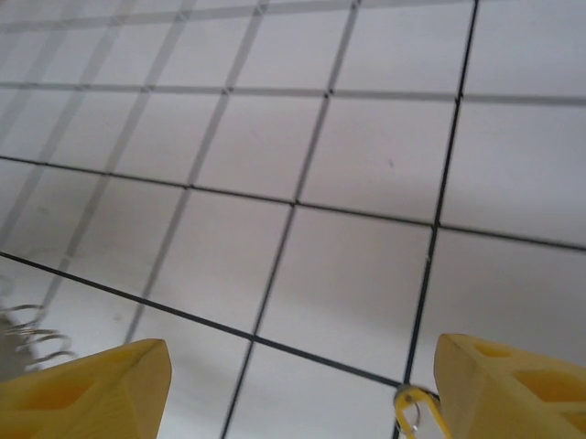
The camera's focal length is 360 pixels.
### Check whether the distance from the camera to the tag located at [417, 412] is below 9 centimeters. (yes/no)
no

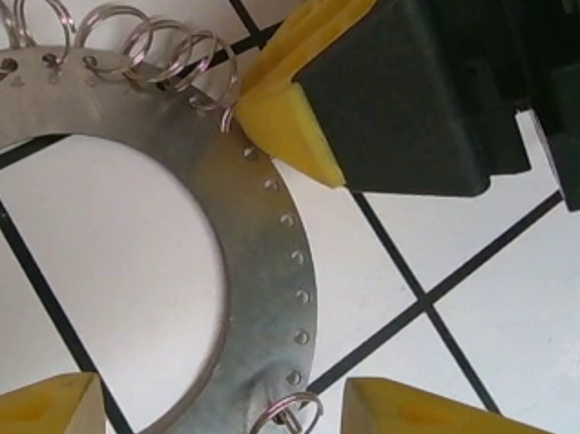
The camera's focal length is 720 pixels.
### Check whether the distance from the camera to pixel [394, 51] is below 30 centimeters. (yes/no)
yes

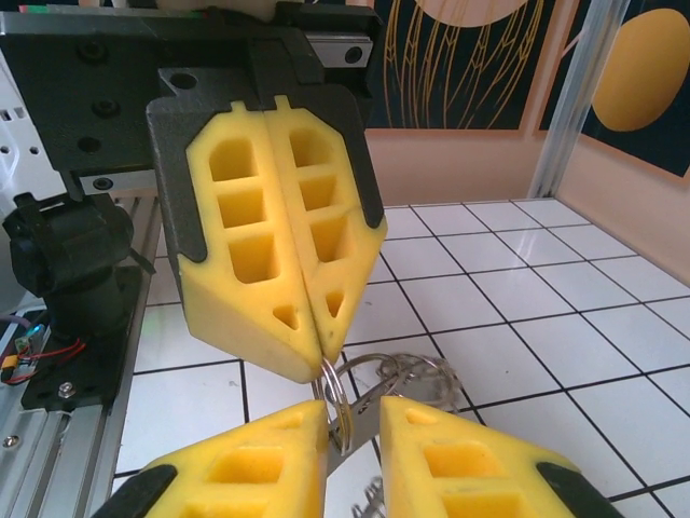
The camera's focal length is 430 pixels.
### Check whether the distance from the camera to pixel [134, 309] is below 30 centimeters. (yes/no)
no

